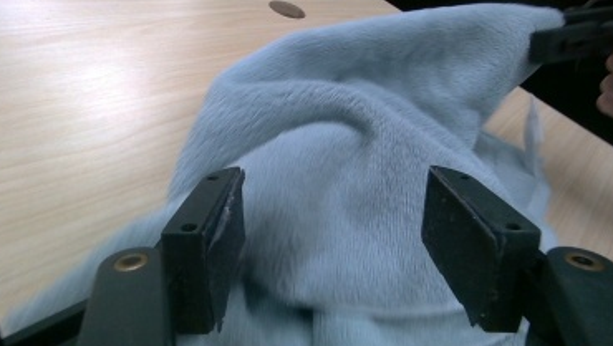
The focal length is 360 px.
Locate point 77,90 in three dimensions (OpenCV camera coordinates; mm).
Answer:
(-164, -59, 252)

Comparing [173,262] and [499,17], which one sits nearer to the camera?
[173,262]

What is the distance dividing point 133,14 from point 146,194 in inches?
8.98

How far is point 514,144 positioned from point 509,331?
0.376m

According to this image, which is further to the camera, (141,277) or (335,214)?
(335,214)

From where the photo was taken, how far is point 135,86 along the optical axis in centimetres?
27.4

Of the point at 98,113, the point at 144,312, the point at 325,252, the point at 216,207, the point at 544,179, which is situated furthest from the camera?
the point at 544,179

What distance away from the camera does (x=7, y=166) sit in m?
0.196

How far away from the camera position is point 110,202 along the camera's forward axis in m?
0.201

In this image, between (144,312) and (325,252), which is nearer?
(144,312)

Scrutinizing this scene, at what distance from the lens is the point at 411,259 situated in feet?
0.613

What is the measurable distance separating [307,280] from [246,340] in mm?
38

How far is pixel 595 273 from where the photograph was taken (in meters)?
0.064

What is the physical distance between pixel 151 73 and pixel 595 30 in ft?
1.111

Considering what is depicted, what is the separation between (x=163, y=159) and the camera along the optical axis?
9.21 inches

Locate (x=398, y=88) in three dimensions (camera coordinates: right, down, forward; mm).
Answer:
(65, -60, 256)

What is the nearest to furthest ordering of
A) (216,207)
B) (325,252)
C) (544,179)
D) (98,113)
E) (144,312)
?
(144,312)
(216,207)
(325,252)
(98,113)
(544,179)

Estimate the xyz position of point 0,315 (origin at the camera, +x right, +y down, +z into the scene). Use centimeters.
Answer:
(-13.0, 6.0, 14.9)

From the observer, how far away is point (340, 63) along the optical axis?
235 millimetres

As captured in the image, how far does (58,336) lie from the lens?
0.210ft

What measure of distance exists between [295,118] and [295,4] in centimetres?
35.9

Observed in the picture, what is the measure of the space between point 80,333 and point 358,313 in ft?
0.471

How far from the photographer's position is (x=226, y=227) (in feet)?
0.281
